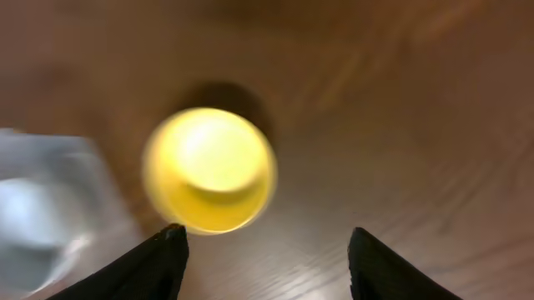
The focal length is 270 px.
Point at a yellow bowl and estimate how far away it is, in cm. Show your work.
Position in the image: (211, 169)
Endpoints: (142, 170), (277, 170)
Apparent size = 277 - 142 = 135 px
Physical size ≈ 14.9 cm
Depth = focal length * physical size / apparent size = 270 * 14.9 / 135 = 29.8 cm
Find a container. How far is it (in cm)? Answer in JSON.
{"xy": [37, 212], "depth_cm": 31.1}
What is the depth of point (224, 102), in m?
0.282
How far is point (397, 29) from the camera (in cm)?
25.7
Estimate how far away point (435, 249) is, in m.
0.274
